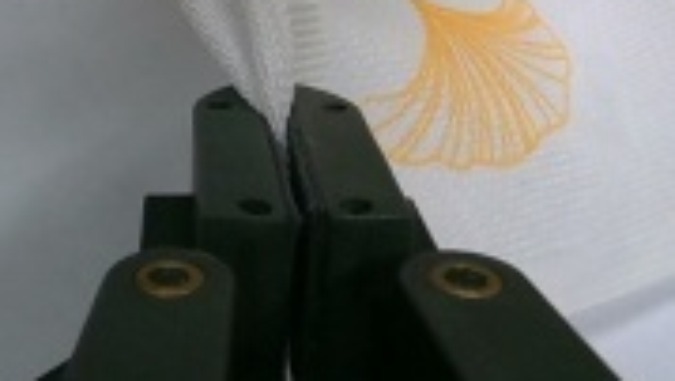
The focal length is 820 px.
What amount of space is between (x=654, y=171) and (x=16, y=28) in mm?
116

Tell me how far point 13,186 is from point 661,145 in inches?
4.51

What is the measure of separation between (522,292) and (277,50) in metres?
0.047

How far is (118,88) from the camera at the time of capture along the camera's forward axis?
14.0 cm

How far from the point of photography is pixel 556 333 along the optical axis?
7.0cm

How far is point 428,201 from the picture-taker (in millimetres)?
133

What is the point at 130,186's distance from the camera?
0.446 ft

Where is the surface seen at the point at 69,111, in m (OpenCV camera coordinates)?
(-0.046, -0.014, 0.136)

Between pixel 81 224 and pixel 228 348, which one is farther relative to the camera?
pixel 81 224

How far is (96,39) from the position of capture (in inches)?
5.57

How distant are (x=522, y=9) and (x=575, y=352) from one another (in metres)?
0.105

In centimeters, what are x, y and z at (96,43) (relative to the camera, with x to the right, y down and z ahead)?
(-4.3, -2.6, 14.1)

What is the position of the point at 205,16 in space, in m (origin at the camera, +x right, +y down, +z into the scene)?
(-0.018, -0.023, 0.106)

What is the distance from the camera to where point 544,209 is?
0.467 ft

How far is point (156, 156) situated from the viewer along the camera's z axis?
0.455 ft

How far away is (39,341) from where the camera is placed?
124mm

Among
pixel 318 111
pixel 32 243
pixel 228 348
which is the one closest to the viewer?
pixel 228 348

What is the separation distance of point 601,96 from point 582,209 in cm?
2.4

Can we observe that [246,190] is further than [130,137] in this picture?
No

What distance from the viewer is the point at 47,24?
14.0 centimetres

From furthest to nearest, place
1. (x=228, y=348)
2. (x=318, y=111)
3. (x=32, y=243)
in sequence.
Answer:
(x=32, y=243) > (x=318, y=111) > (x=228, y=348)

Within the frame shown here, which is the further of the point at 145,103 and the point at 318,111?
the point at 145,103

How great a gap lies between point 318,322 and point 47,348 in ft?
0.199
